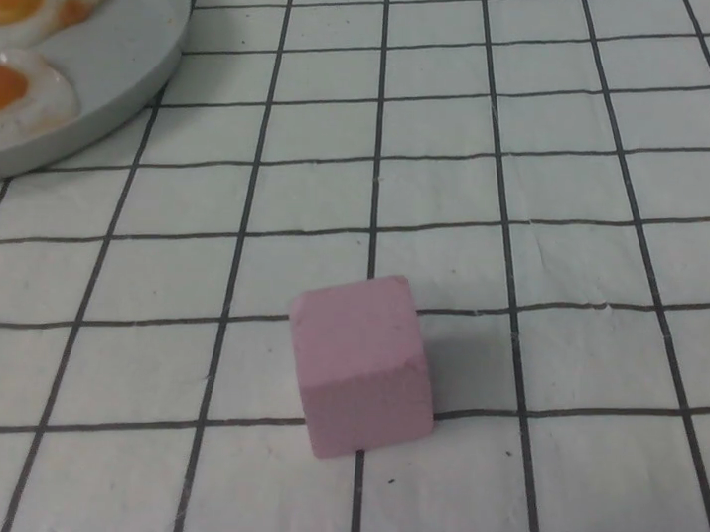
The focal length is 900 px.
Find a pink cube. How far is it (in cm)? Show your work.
Position in the image: (354, 320)
Edges: (345, 285), (376, 446)
Apparent span = sqrt((376 - 345)**2 + (446 - 285)**2) = 164 px
Actual span ~ 4.6 cm
Depth = focal length * actual span / apparent span = 900 * 4.6 / 164 = 25.2 cm
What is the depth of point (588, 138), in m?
0.359
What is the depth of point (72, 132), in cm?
34.9
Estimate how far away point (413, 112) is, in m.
0.376
